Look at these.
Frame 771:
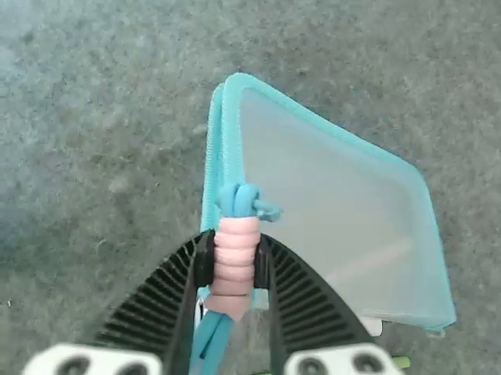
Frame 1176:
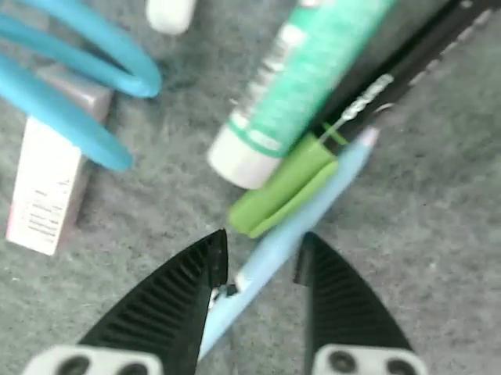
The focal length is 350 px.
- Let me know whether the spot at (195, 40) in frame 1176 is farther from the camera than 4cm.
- yes
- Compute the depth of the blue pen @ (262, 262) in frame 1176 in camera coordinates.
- 13.1cm
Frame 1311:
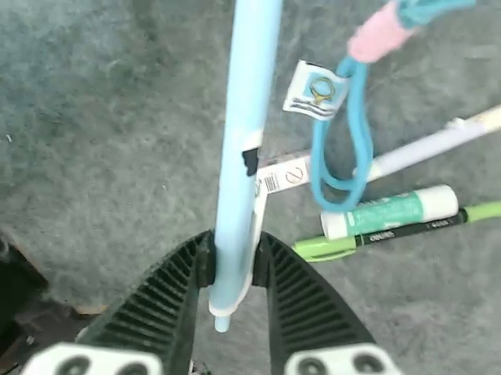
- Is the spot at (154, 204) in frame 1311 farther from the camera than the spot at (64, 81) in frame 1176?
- yes
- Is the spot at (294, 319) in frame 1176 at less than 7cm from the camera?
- no
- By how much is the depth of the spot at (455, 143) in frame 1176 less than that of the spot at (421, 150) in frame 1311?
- 10.0cm
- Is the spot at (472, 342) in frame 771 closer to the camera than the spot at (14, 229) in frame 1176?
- no
